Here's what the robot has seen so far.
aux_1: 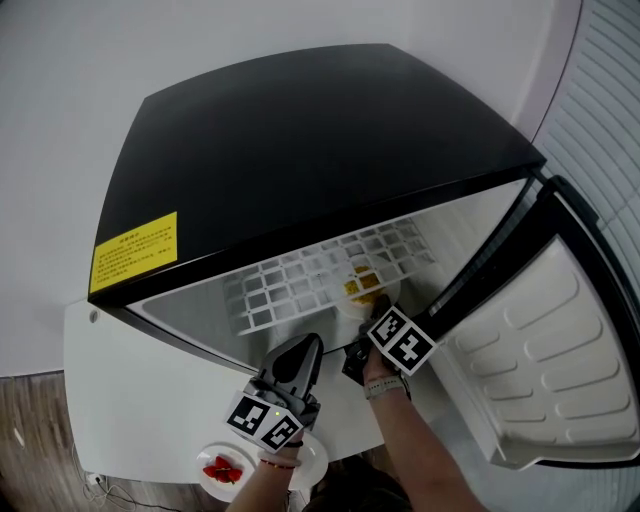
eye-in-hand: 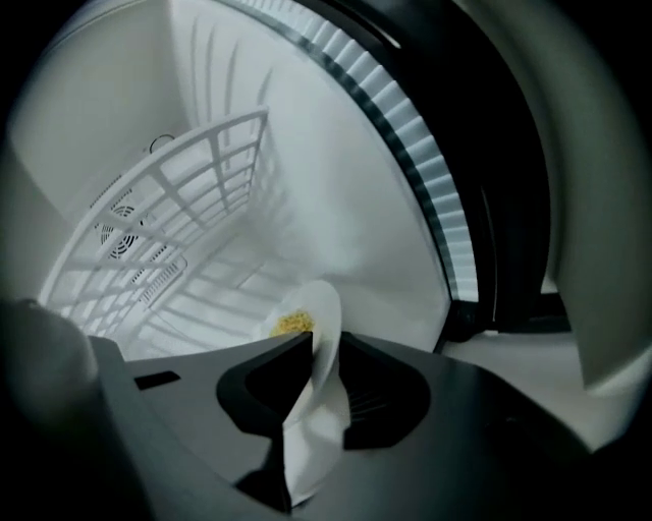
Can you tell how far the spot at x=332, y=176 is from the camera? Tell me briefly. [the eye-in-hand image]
About 8.2cm from the camera.
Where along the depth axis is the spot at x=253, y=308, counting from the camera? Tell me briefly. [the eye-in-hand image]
I'd estimate 21.5cm.
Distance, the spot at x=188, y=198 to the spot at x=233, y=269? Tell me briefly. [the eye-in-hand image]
Roughly 13.6cm in a straight line.
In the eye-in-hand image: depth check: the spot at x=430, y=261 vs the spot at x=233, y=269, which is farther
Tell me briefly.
The more distant is the spot at x=233, y=269.
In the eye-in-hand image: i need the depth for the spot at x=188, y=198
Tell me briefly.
Close to 8.8cm.
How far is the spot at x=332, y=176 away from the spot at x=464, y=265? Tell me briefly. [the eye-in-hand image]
The distance is about 9.2cm.
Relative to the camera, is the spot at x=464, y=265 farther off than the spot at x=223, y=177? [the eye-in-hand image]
No.
